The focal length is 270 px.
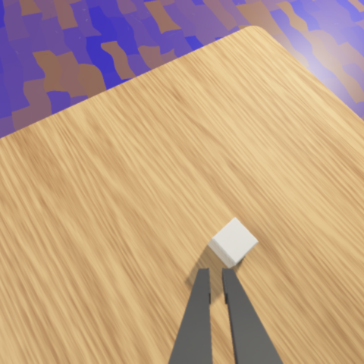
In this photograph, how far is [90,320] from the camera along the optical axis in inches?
6.93

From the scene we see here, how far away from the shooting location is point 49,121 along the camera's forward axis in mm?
234

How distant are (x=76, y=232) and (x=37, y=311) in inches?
2.13

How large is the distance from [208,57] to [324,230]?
0.657 ft

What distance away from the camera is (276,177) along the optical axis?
0.226 m

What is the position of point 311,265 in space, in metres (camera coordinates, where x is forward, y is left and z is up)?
(0.198, -0.098, -0.063)

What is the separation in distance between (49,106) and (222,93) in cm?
15.9

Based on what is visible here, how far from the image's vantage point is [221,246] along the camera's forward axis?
0.177 metres

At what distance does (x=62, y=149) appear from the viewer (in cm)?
22.4

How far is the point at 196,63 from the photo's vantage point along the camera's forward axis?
0.891 ft

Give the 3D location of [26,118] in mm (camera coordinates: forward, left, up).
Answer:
(234, 133, 55)

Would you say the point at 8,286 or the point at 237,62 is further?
the point at 237,62

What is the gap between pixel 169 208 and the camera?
0.209m

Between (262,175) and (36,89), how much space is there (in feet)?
0.712

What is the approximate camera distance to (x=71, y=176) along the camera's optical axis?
215 mm

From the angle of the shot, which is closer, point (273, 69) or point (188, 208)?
point (188, 208)
